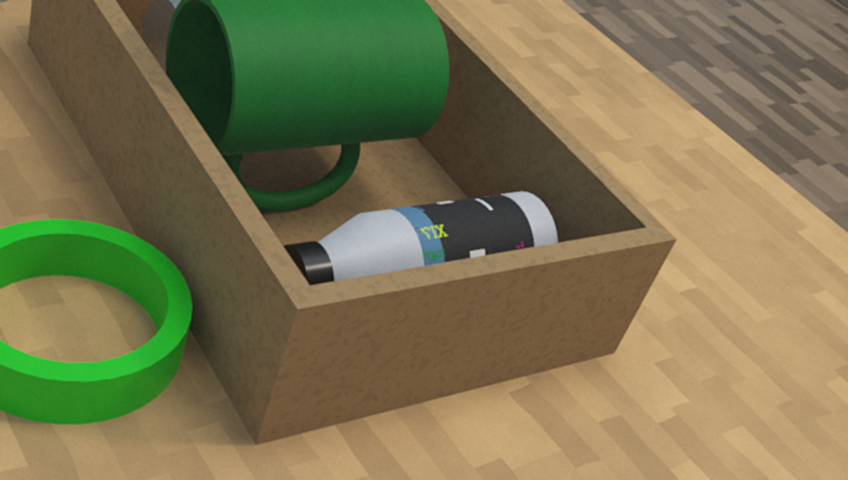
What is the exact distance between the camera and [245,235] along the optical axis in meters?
0.439

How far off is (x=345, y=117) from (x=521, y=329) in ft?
0.417

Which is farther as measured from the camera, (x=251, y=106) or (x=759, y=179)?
(x=759, y=179)

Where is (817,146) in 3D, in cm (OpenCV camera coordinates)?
(91.2, -21.7, 263.9)

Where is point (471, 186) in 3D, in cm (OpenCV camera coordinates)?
(2.6, -3.0, 63.0)

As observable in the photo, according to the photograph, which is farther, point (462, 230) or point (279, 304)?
point (462, 230)

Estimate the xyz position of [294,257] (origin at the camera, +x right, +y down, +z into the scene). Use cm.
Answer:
(-5.6, 0.8, 49.3)

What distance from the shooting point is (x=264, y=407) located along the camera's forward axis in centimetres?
44.5

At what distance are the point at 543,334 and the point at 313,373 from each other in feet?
0.405

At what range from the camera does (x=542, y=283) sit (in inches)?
19.25

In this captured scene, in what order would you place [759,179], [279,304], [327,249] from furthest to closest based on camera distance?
[759,179] > [327,249] > [279,304]

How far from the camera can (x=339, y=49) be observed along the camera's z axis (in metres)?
0.515

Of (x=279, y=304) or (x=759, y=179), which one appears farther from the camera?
(x=759, y=179)

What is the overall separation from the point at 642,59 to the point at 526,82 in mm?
2038

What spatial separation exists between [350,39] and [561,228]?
5.69 inches

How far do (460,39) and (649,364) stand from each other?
0.662ft

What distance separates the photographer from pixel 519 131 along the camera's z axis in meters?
0.591

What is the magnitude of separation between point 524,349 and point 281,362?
0.442 ft

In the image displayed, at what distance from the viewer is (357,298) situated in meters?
0.427

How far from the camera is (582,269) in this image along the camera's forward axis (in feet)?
1.637

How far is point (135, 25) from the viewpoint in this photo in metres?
0.646

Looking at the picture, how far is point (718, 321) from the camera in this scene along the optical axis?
2.026 feet

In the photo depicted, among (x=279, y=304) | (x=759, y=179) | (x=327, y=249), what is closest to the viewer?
(x=279, y=304)
